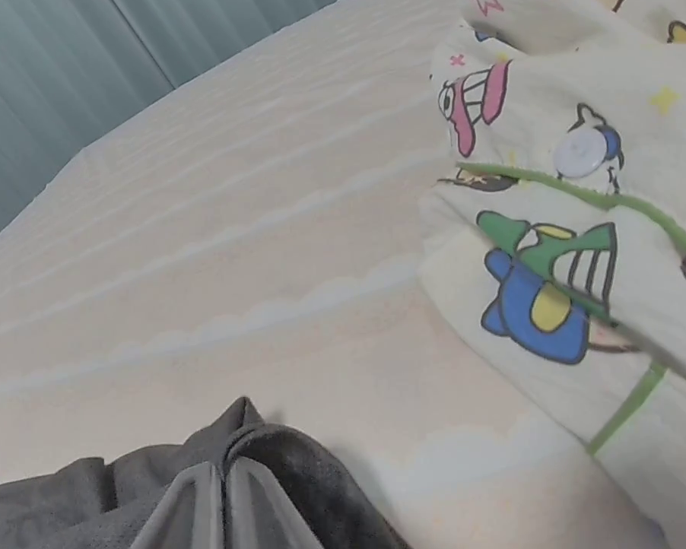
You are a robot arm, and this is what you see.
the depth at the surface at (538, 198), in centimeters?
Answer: 11.5
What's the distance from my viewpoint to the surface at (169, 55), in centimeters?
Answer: 121.9
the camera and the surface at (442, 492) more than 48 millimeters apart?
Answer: Yes
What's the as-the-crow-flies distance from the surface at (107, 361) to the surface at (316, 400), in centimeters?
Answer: 12.9
